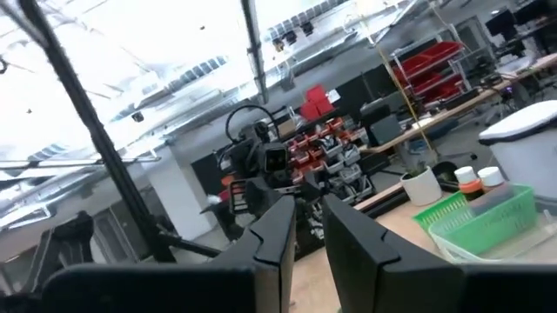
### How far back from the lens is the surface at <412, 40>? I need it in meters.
It's 4.894 m away.

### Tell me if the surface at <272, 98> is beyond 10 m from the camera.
No

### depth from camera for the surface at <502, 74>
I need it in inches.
About 93.8 in from the camera.

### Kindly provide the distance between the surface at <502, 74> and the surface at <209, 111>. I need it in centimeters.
Estimated: 384.1 cm.

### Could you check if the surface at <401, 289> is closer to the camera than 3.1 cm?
No

